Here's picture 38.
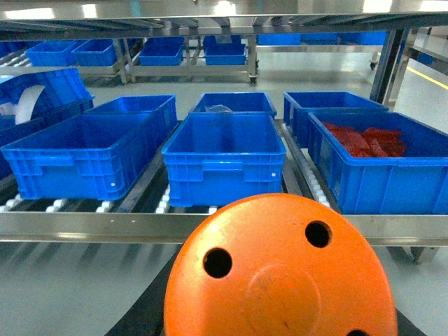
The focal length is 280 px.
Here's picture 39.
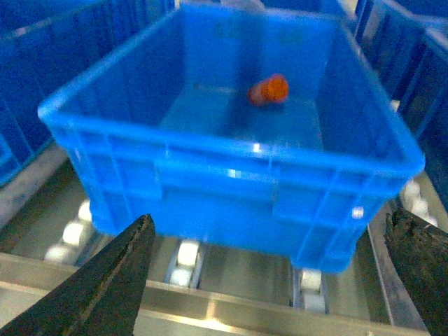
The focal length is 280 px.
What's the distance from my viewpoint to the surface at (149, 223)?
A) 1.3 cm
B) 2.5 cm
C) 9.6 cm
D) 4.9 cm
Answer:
C)
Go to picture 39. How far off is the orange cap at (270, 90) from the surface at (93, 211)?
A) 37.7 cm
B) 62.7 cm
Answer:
A)
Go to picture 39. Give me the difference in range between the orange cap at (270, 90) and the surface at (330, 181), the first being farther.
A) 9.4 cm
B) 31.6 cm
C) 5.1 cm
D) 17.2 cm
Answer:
B)
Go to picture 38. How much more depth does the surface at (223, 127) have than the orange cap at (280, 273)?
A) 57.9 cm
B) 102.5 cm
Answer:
B)
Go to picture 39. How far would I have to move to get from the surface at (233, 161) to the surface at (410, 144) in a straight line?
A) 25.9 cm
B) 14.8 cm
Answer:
B)
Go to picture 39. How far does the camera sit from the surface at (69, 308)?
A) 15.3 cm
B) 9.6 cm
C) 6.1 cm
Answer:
C)
